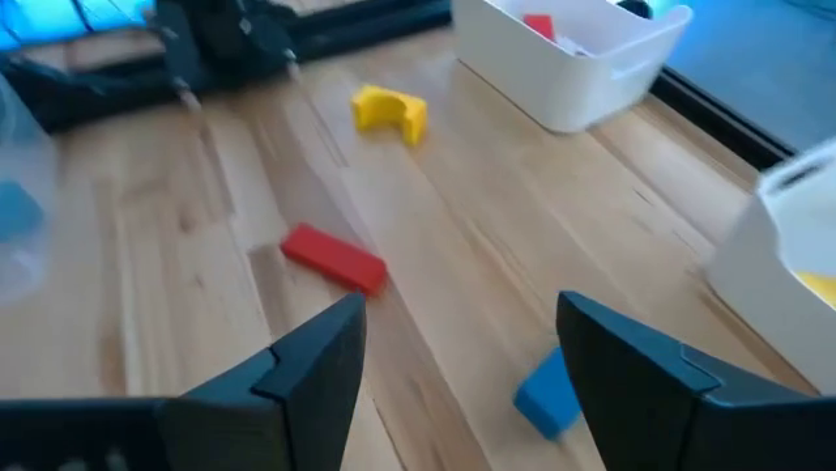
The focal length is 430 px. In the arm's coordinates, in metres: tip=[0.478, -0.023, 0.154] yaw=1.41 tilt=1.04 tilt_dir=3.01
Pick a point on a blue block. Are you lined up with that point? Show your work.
Blue block: at (546, 404)
Spot straight below the gripper: (460, 452)
Error right in the image ≈ 0.045 m
Error up in the image ≈ 0.016 m
Image right, in the arm's axes = (cos(yaw), sin(yaw)) = (cos(1.41), sin(1.41)) = (0.160, 0.987)
Image up, in the arm's axes = (-sin(yaw), cos(yaw)) = (-0.987, 0.160)
Move = error right · image right + error up · image up = 0.045 · (0.160, 0.987) + 0.016 · (-0.987, 0.160) = (-0.009, 0.047) m
New position = tip + move = (0.478, -0.023) + (-0.009, 0.047) = (0.469, 0.024) m
Distance to move = √((-0.009)² + 0.047²) = 0.048 m
Lined up (within 0.02 m)? 0.048 ≥ 0.02, so no
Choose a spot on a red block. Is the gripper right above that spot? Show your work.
Red block: at (341, 261)
Spot straight below the gripper: (460, 452)
Error right in the image ≈ -0.077 m
Error up in the image ≈ 0.117 m
Image right, in the arm's axes = (cos(yaw), sin(yaw)) = (cos(1.41), sin(1.41)) = (0.160, 0.987)
Image up, in the arm's axes = (-sin(yaw), cos(yaw)) = (-0.987, 0.160)
Move = error right · image right + error up · image up = -0.077 · (0.160, 0.987) + 0.117 · (-0.987, 0.160) = (-0.128, -0.057) m
New position = tip + move = (0.478, -0.023) + (-0.128, -0.057) = (0.350, -0.080) m
Distance to move = √((-0.128)² + (-0.057)²) = 0.140 m
Lined up (within 0.02 m)? 0.140 ≥ 0.02, so no
